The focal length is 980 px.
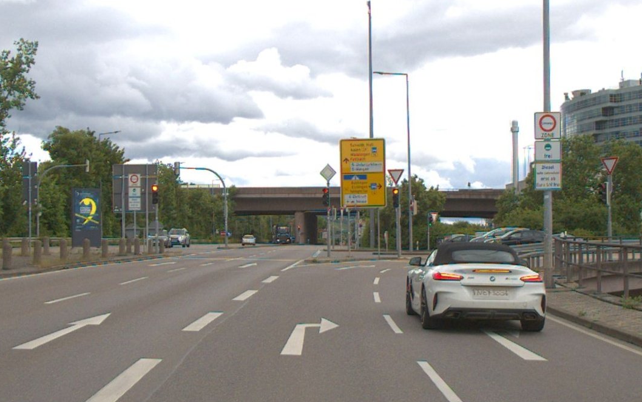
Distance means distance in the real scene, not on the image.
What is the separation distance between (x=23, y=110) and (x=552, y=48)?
53441mm

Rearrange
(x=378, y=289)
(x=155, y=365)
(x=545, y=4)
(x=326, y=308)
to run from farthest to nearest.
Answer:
(x=378, y=289) > (x=545, y=4) > (x=326, y=308) > (x=155, y=365)

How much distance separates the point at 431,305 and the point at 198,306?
5.55m

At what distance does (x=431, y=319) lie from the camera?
48.5 ft

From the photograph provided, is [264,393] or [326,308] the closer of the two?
[264,393]

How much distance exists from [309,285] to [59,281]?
642 cm

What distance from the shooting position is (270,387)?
368 inches

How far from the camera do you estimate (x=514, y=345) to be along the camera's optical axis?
13251 mm

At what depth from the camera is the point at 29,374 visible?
9.90 meters

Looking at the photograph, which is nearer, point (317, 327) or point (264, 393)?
point (264, 393)

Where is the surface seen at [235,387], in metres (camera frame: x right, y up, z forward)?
(-0.83, -1.72, 9.48)

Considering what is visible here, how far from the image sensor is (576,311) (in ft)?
57.3

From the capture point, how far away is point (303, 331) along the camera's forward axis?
14.6 metres

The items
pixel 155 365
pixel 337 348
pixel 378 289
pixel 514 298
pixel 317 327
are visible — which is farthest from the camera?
pixel 378 289

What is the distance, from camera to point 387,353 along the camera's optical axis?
12106 mm

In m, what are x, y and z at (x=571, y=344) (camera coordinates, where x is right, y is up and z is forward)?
(3.45, -1.88, 13.52)

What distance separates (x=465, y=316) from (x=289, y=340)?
9.13 ft

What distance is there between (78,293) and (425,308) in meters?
9.16

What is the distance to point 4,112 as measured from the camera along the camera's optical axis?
67.4 m

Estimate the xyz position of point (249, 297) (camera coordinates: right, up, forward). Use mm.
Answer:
(-1525, -1972, 20952)

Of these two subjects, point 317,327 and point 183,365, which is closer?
point 183,365

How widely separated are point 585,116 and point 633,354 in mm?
10699

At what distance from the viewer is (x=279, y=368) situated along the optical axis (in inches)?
417
